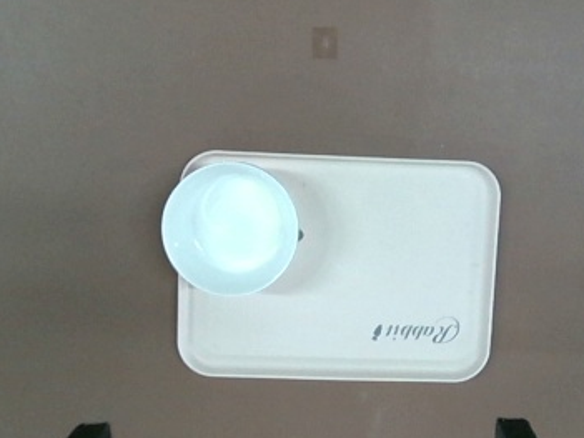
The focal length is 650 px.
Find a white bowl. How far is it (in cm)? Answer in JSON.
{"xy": [230, 219], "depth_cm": 59.7}
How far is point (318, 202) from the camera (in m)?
0.620
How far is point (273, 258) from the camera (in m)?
0.589
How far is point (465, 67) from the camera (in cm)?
61.6
